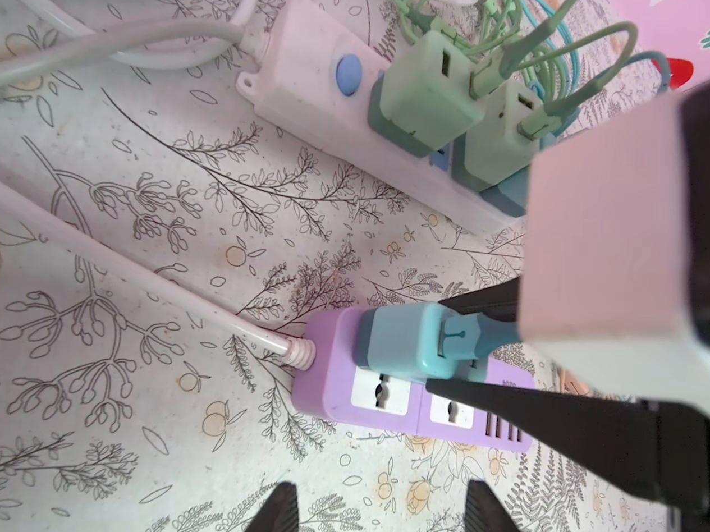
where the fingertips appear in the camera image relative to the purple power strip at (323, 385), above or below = below
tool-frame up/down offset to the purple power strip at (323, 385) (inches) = down by 0.9
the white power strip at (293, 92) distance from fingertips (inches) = 6.1
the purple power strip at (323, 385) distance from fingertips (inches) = 2.9
